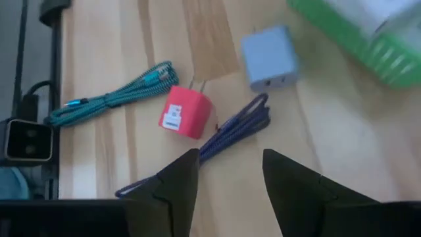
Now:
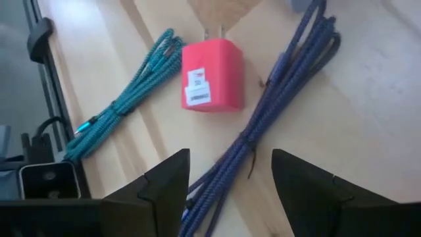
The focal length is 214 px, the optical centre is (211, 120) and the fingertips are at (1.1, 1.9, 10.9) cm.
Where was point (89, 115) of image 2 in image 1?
[81, 94]
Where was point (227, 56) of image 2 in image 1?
[199, 105]
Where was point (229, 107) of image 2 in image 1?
[189, 137]
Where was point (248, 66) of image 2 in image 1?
[213, 112]
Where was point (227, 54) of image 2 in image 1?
[199, 104]
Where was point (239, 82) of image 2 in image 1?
[202, 122]
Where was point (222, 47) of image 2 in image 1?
[199, 99]
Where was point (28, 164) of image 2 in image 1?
[16, 118]
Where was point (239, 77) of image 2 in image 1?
[203, 119]
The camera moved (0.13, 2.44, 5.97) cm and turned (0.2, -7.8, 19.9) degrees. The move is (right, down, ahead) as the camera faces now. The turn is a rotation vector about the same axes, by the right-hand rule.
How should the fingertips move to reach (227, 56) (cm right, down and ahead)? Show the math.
Same point in image 1: (199, 105)
Lens distortion: small
Without the rotation = (199, 105) rotated by (-0.2, 7.8, -19.9) degrees = (223, 106)
Disparity in y = 106 − 56 = 50 px
Pixels from centre = 106 − 120 = -14 px
Depth = (focal length × move down − pixels from centre × move ahead) / disparity = (214 × 2.44 − (-14) × 5.97) / 50 = (522.16 − (-83.58)) / 50 = 605.74 / 50 = 12.1 cm
Right of the camera = (x − centre x) × depth / focal length = (227 − 211) × 12.1 / 214 = 0.9 cm
Down from the camera = (y − centre y) × depth / focal length = (56 − 120) × 12.1 / 214 = -3.6 cm
From the fingertips = (right, down, depth) − fingertips = (0.9, -3.6, 12.1) − (1.1, 1.9, 10.9) = (-0.2, -5.5, 1.2) cm
Is that point where the fingertips would close? no
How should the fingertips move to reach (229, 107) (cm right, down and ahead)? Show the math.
Same point in image 1: (189, 137)
Lens distortion: small
Without the rotation = (189, 137) rotated by (-0.2, 7.8, -19.9) degrees = (225, 139)
Disparity in y = 139 − 107 = 32 px
Pixels from centre = 139 − 120 = 19 px
Depth = (focal length × move down − pixels from centre × move ahead) / disparity = (214 × 2.44 − 19 × 5.97) / 32 = (522.16 − 113.43) / 32 = 408.73 / 32 = 12.8 cm
Right of the camera = (x − centre x) × depth / focal length = (229 − 211) × 12.8 / 214 = 1.1 cm
Down from the camera = (y − centre y) × depth / focal length = (107 − 120) × 12.8 / 214 = -0.8 cm
From the fingertips = (right, down, depth) − fingertips = (1.1, -0.8, 12.8) − (1.1, 1.9, 10.9) = (0.0, -2.7, 1.9) cm
Is that point where the fingertips would close? no
